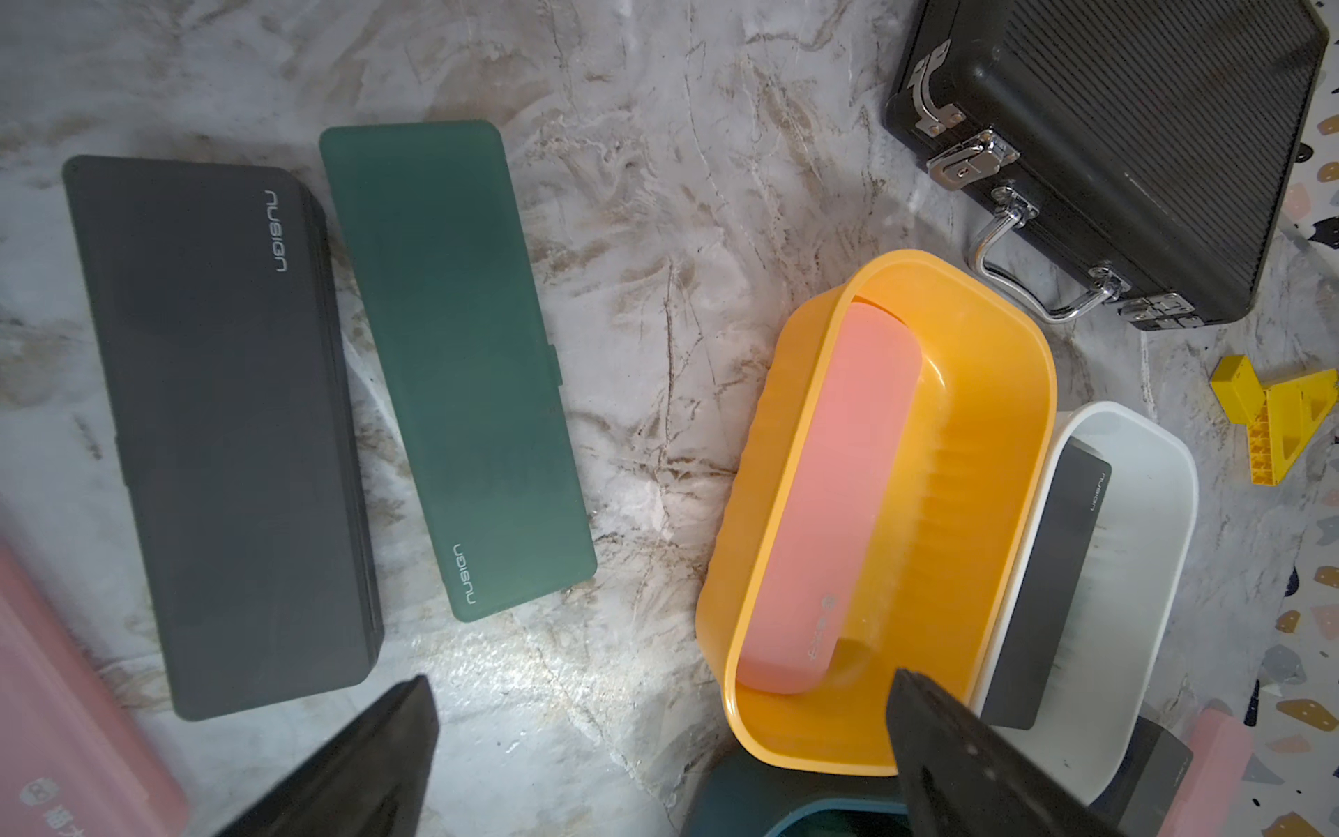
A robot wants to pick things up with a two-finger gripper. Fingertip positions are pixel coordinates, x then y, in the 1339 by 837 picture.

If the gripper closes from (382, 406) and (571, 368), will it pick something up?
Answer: Yes

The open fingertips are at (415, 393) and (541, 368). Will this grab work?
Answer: No

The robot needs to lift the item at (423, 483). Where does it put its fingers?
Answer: [[375, 403], [574, 359]]

